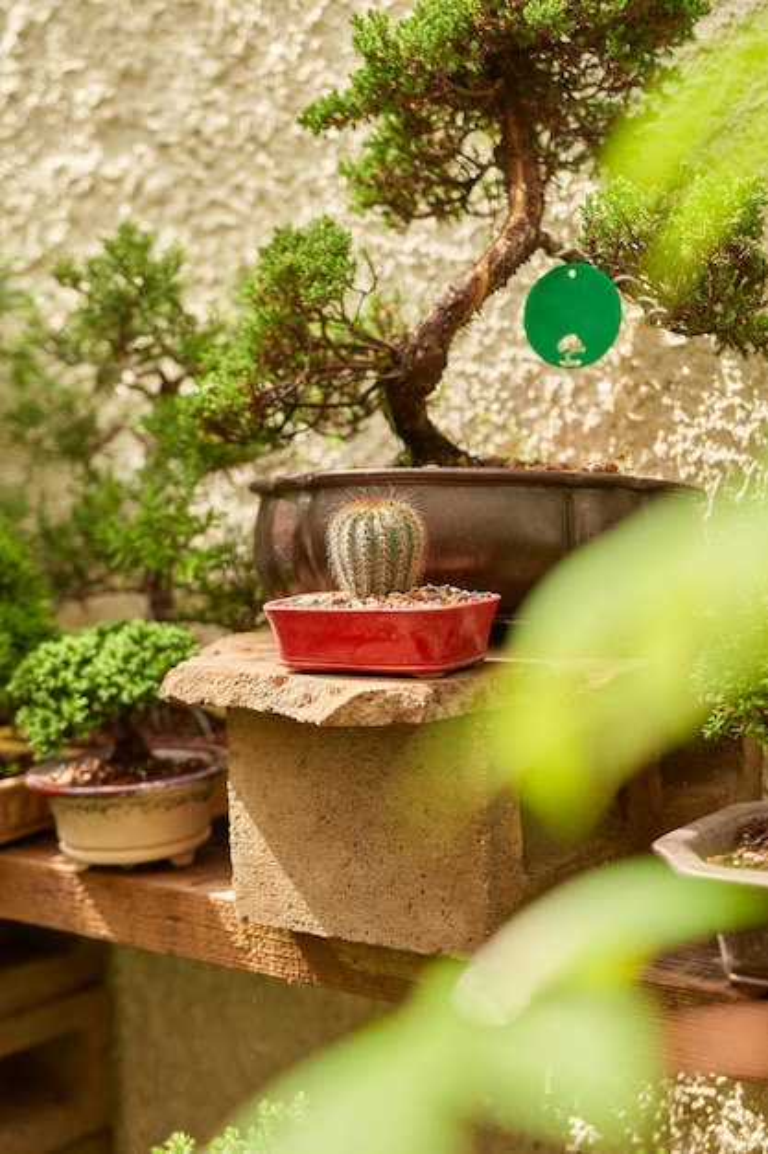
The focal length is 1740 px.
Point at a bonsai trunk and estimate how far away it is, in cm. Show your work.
Position in the image: (468, 294)
Opposite edges: (406, 456), (523, 109)
Size in the image = √((523 - 406)² + (456 - 109)²) = 366 px
Physical size ≈ 26.6 cm
Depth = focal length × physical size / size in the image = 1740 × 26.6 / 366 = 126.5 cm
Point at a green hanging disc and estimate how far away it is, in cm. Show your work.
Position in the image: (573, 316)
Opposite edges: (555, 364), (590, 264)
Size in the image = √((590 - 555)² + (364 - 264)²) = 106 px
Physical size ≈ 7.4 cm
Depth = focal length × physical size / size in the image = 1740 × 7.4 / 106 = 121.5 cm
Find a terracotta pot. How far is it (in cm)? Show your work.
Position in the image: (455, 517)
Opposite edges: (256, 531), (695, 509)
Size in the image = √((695 - 256)² + (531 - 509)²) = 440 px
Physical size ≈ 29.9 cm
Depth = focal length × physical size / size in the image = 1740 × 29.9 / 440 = 118.2 cm
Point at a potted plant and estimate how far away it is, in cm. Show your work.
Position in the image: (118, 745)
Opposite edges: (80, 631), (146, 859)
Size in the image = √((146 - 80)² + (859 - 631)²) = 237 px
Physical size ≈ 18.1 cm
Depth = focal length × physical size / size in the image = 1740 × 18.1 / 237 = 132.9 cm
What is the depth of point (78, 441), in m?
1.728
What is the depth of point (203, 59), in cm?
176.3
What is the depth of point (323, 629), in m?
1.093
